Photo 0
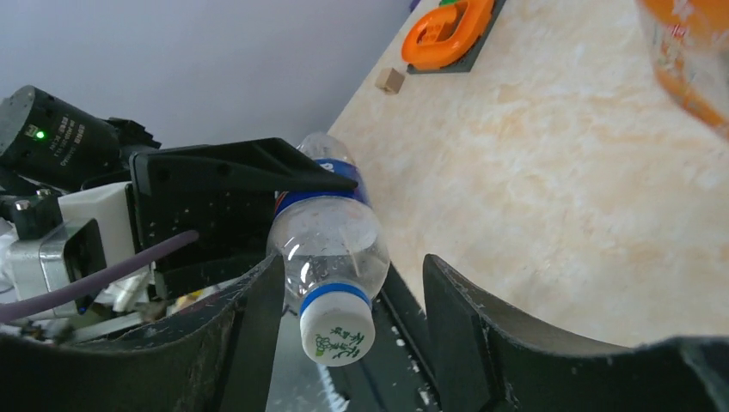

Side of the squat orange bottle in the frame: right.
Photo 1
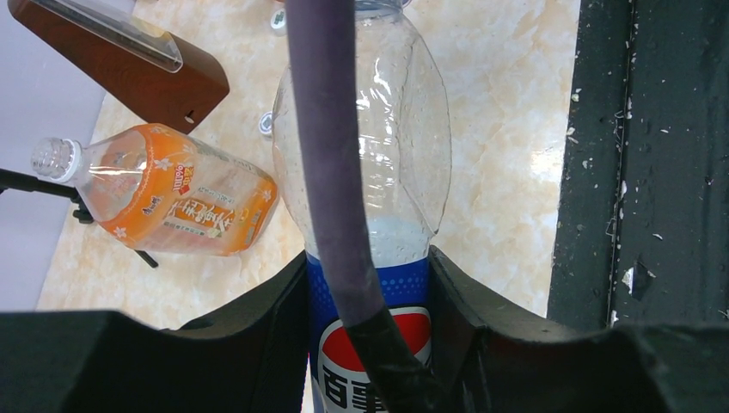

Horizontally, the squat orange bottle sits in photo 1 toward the left.
